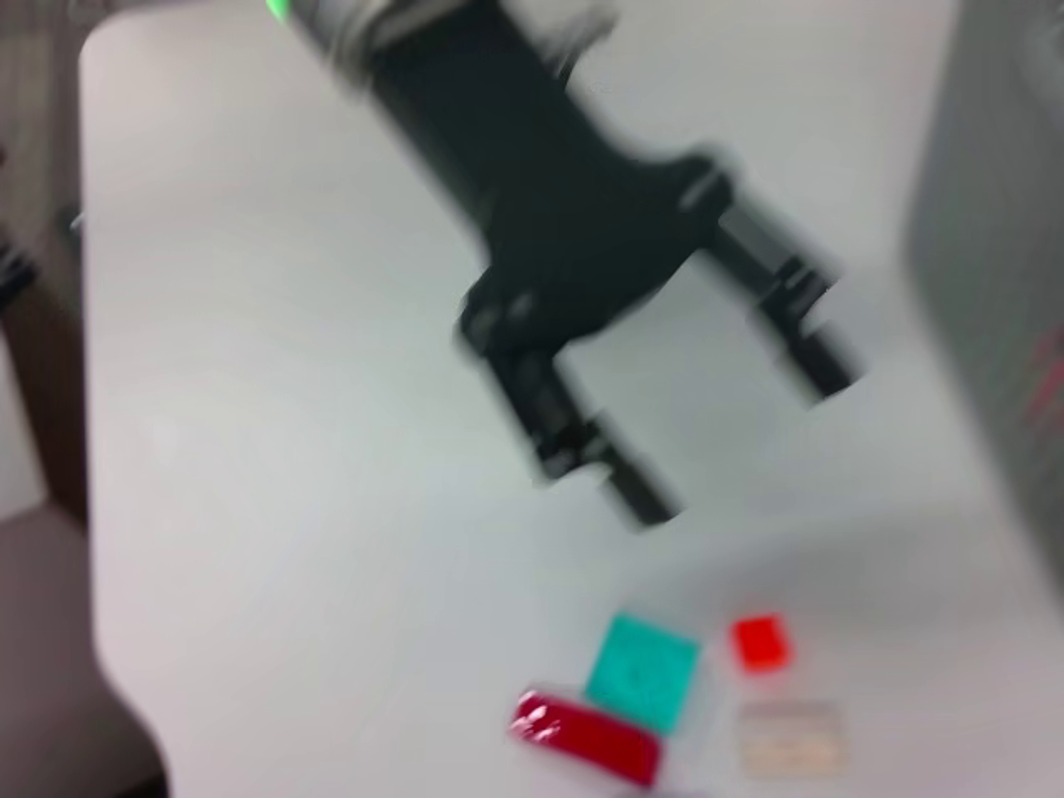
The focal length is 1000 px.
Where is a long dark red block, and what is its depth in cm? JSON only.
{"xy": [552, 722], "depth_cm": 33.0}
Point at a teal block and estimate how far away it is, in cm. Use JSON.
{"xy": [644, 669], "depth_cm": 33.7}
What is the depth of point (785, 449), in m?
0.387
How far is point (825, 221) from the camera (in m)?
0.447
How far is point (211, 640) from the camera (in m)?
0.368
